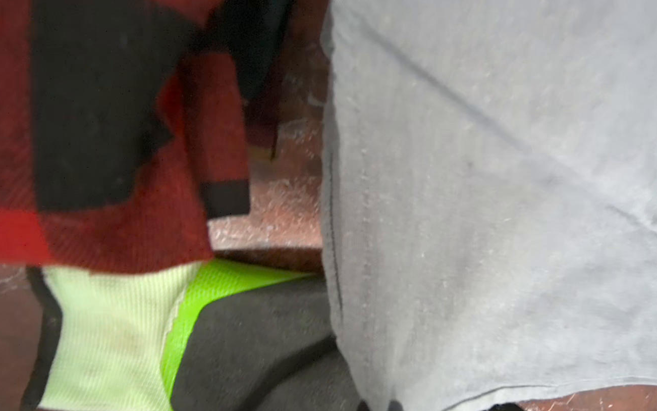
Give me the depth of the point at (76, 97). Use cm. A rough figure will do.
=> 7
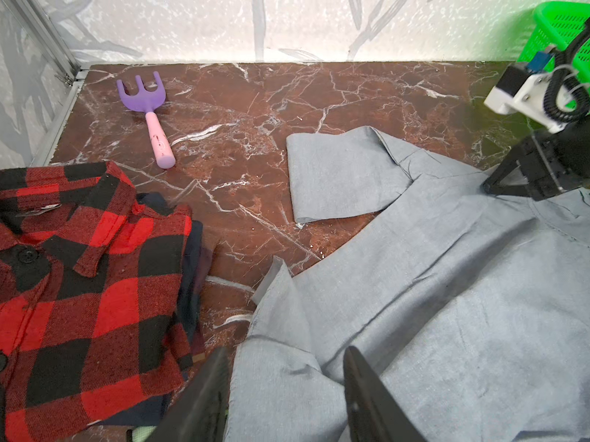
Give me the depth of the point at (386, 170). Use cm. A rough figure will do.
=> 40
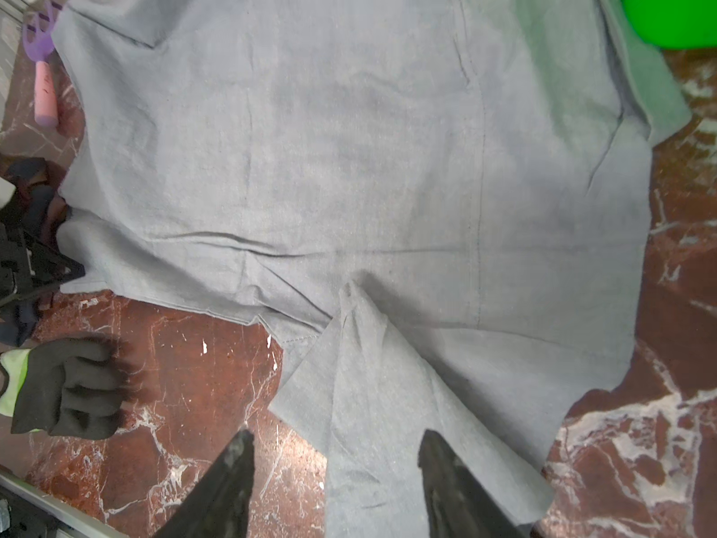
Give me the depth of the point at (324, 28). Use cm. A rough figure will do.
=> 28
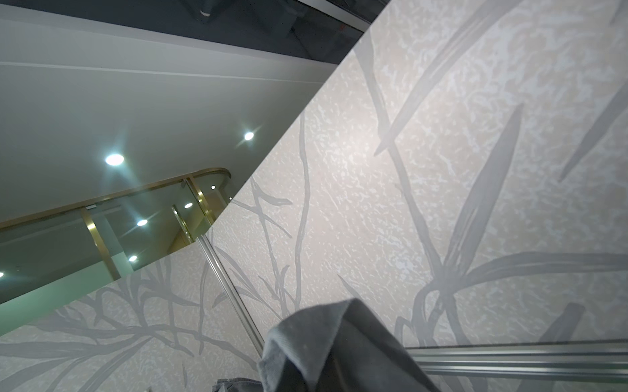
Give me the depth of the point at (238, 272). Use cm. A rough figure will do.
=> 88
